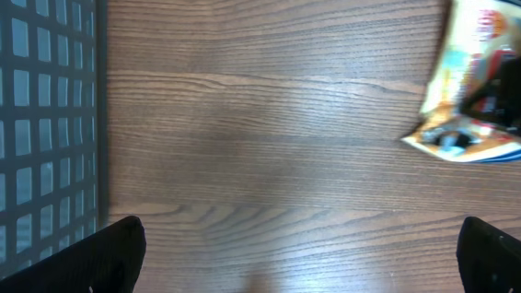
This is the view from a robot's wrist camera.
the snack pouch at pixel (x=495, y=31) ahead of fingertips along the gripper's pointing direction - 292 mm
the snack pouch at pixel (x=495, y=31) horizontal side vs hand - right
